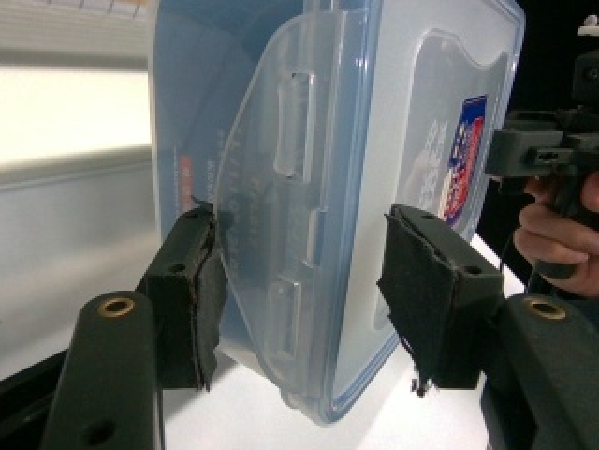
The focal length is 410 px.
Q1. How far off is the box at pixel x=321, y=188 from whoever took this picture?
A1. 3.7 inches

